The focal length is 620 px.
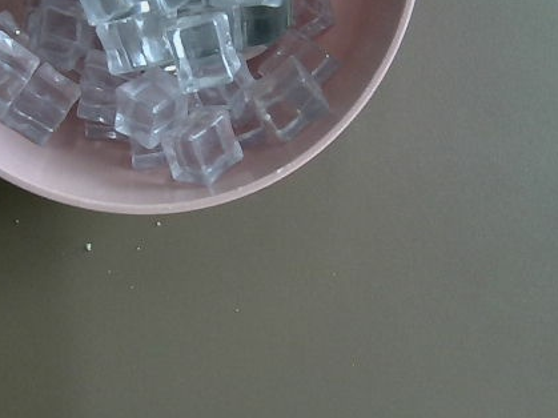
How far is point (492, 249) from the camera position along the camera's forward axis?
0.350 metres

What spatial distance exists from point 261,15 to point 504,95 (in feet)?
0.549

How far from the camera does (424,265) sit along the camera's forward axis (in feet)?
1.130

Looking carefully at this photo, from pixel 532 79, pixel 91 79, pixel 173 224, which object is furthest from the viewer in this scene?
pixel 532 79

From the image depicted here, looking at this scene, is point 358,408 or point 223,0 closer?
point 223,0

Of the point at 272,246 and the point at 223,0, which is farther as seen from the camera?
the point at 272,246

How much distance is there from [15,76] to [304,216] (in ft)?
0.532

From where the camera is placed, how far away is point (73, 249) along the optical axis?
12.24 inches

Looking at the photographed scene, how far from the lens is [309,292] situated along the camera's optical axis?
0.335 meters

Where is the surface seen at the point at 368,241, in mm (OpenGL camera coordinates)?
(47, -17, -337)

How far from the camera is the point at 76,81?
0.832 ft

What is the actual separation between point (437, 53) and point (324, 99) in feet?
0.382

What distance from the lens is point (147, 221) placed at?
12.43 inches

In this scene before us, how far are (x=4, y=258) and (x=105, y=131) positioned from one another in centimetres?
9.3

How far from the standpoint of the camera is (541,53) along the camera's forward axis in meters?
0.340

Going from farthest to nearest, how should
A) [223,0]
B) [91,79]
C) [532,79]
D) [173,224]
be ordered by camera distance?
1. [532,79]
2. [173,224]
3. [91,79]
4. [223,0]

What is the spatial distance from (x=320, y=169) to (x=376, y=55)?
0.103m

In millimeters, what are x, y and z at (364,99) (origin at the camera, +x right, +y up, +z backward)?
(31, 40, -226)

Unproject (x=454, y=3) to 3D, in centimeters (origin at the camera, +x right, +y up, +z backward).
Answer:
(9.2, 10.9, -32.8)

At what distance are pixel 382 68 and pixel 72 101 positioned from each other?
0.418ft

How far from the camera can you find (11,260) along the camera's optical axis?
0.306 metres

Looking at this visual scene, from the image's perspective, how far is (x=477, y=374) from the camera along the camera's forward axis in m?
0.358
